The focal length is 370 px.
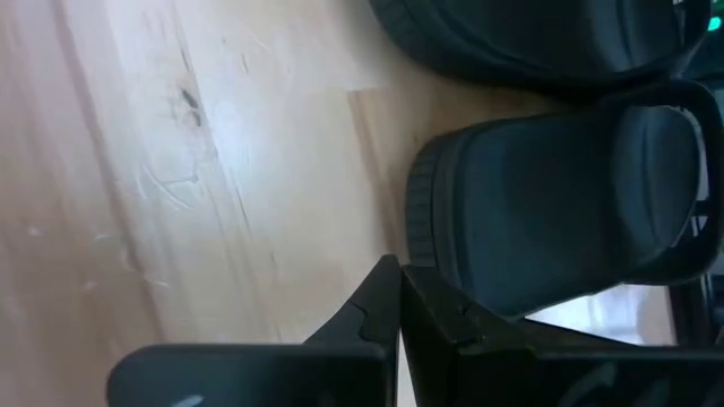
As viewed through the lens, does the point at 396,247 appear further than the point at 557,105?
No

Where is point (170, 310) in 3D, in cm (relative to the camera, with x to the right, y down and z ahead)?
(-5.3, 2.9, 10.1)

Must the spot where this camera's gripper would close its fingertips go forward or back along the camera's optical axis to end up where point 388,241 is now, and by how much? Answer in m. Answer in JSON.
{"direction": "forward", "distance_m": 0.033}

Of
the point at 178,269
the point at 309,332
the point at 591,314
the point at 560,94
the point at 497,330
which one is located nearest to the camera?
the point at 497,330

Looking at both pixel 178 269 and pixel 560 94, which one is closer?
pixel 178 269

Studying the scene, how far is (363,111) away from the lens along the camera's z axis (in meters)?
0.139

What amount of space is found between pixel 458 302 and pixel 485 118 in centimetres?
12.6

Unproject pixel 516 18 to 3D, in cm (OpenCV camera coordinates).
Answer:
(6.3, -7.6, 14.9)

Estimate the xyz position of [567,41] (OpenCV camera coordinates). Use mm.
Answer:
(95, -77, 170)

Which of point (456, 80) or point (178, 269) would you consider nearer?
point (178, 269)

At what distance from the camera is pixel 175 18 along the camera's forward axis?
10.6cm

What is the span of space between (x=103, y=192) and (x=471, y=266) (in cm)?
11.4

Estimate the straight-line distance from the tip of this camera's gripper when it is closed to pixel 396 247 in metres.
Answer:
0.035

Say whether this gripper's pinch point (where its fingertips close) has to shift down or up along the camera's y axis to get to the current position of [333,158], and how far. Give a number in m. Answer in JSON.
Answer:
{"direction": "up", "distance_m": 0.035}

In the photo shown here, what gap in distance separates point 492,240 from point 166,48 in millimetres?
124

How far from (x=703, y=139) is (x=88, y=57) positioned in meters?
0.244

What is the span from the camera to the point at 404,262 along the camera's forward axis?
14.6 centimetres

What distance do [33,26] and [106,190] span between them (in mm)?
42

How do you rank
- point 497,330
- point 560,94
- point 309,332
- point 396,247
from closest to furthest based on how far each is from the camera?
point 497,330, point 309,332, point 396,247, point 560,94

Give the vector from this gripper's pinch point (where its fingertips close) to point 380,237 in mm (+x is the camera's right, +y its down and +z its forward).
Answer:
(-4, -6, 31)

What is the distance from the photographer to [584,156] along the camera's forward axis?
0.165m

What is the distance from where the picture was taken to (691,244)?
17.0cm

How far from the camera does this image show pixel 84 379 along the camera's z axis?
9.0 cm

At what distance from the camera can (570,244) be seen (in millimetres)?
158

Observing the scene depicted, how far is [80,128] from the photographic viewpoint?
9.3cm

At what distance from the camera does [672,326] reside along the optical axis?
0.279 m
